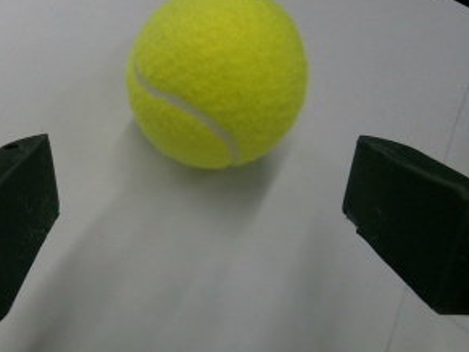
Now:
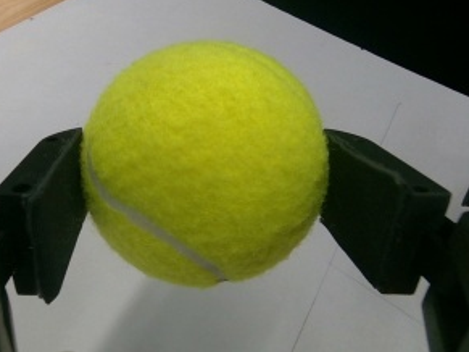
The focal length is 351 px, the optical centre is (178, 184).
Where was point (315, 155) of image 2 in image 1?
moved
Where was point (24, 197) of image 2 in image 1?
on the gripper
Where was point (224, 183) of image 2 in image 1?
moved
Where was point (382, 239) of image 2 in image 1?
on the gripper
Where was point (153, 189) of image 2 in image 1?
moved
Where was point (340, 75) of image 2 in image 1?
[400, 19]
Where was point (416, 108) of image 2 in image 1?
out of view
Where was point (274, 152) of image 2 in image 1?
moved
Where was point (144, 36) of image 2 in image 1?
out of view
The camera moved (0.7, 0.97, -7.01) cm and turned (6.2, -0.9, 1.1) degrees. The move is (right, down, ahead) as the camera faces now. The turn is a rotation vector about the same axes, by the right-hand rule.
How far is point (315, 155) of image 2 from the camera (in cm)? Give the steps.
Match in image 1: it moved, so can't triangulate
Depth by eye ~ 7.4 cm
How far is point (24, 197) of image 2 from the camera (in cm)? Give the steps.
Match in image 1: it moves with the camera, so can't triangulate
Depth by eye ~ 7.0 cm
